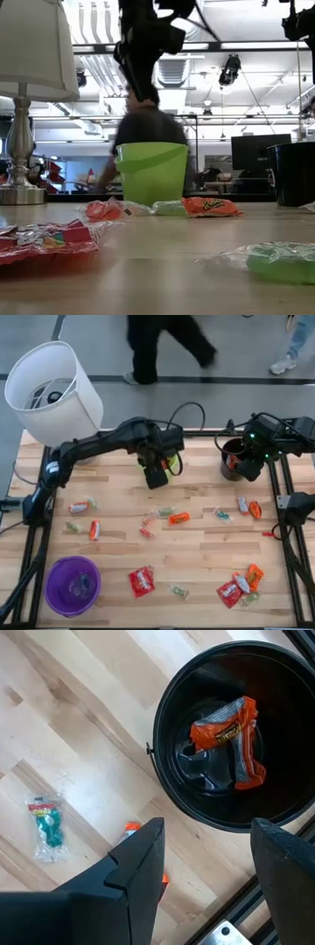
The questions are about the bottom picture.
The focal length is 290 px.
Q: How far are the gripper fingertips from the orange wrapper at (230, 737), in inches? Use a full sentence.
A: The gap between the jaw tips and the orange wrapper at (230, 737) is about 8.4 in.
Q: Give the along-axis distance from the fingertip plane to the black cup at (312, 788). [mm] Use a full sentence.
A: Depth-wise, along the approach, the black cup at (312, 788) lies in front of the fingers by 122 mm.
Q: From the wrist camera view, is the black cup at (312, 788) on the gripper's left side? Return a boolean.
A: False
